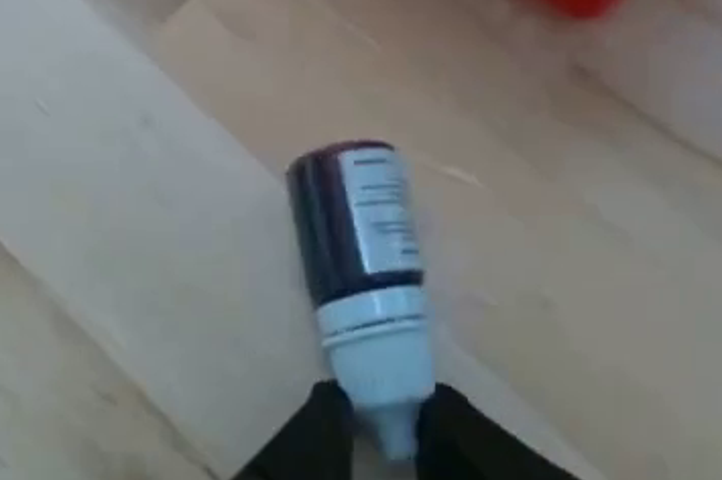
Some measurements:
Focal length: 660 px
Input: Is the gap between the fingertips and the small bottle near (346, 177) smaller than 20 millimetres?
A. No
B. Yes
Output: A
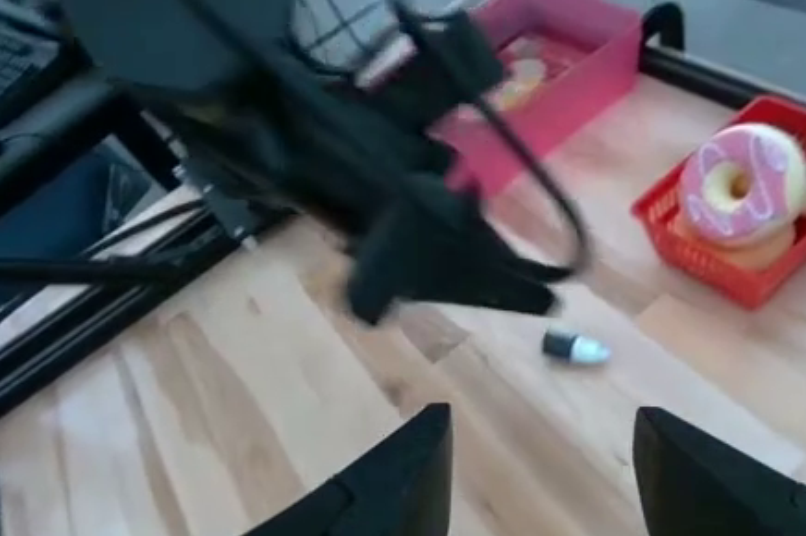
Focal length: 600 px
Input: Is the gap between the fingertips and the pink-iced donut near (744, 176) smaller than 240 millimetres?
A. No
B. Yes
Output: A
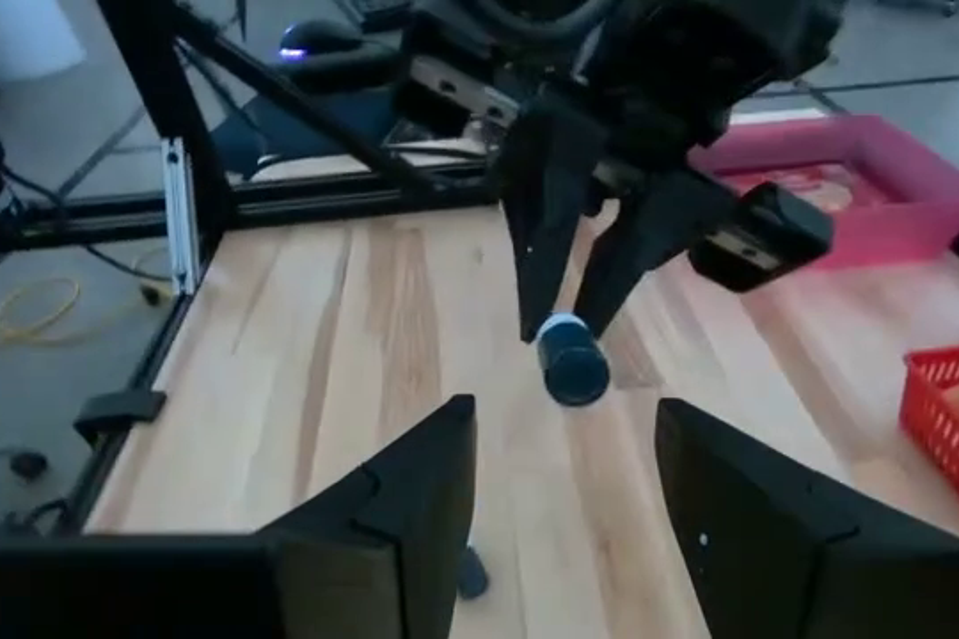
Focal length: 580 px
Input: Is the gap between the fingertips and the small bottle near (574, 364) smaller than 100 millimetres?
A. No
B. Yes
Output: B
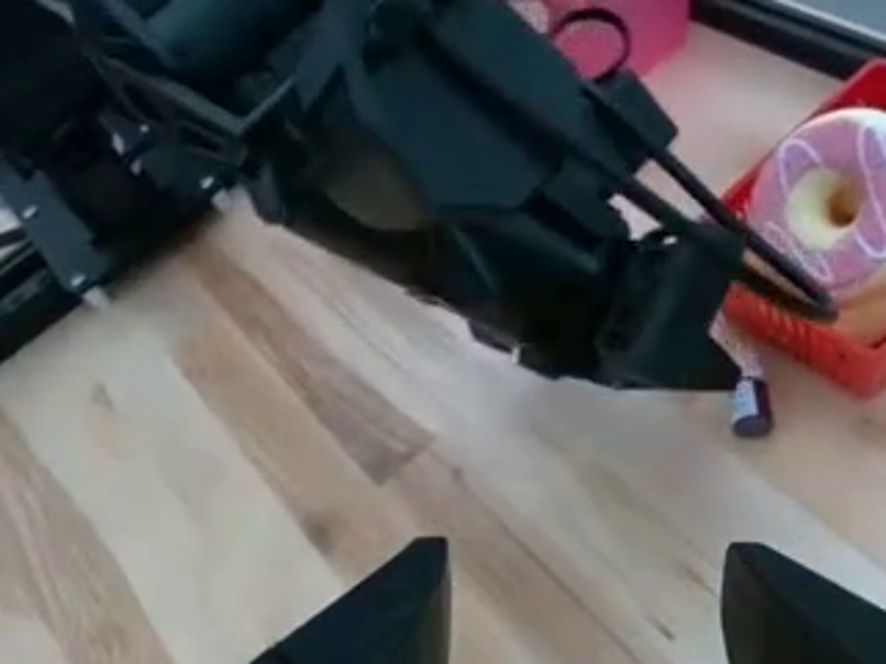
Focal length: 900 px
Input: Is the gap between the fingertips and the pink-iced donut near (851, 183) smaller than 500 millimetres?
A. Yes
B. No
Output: A
